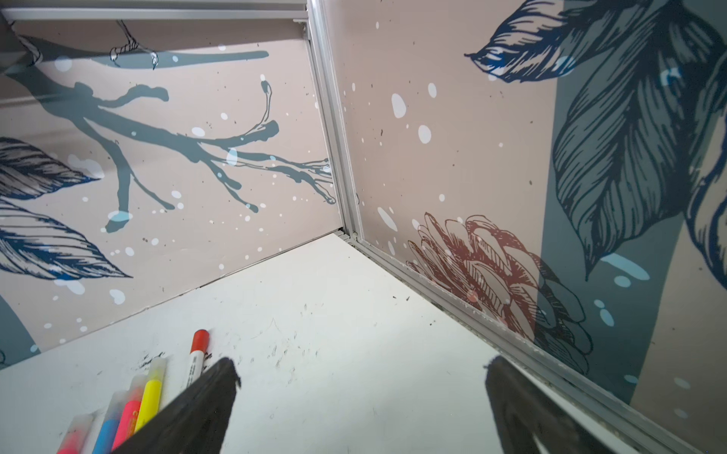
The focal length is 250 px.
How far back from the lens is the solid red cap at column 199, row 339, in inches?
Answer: Roughly 13.1 inches.
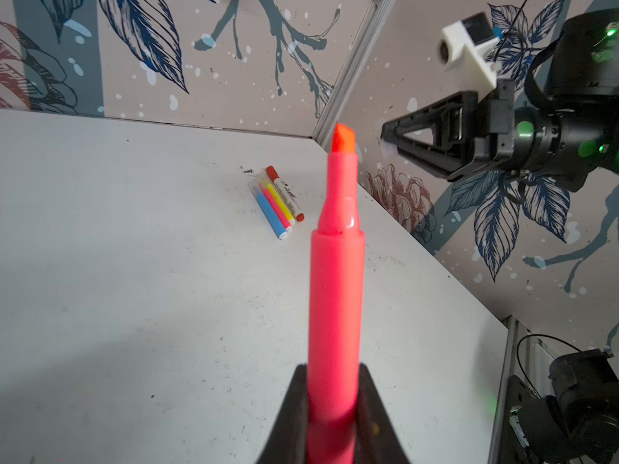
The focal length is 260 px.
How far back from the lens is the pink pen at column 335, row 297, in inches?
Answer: Roughly 2.6 inches.
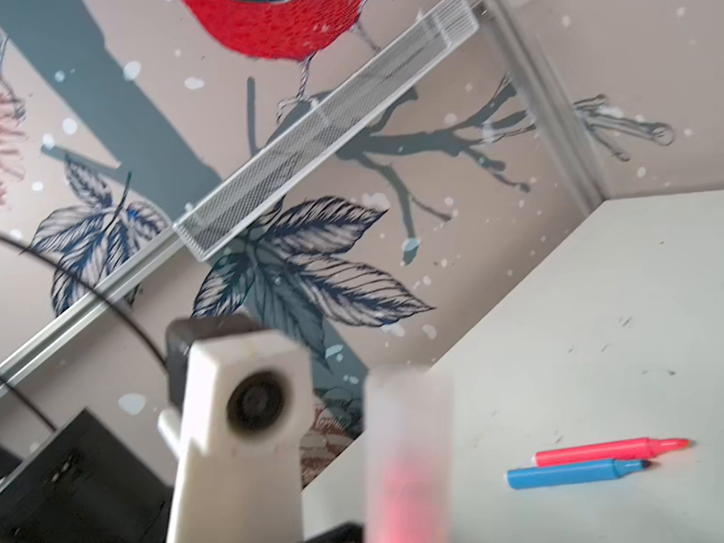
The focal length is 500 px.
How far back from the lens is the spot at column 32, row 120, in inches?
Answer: Roughly 25.0 inches.
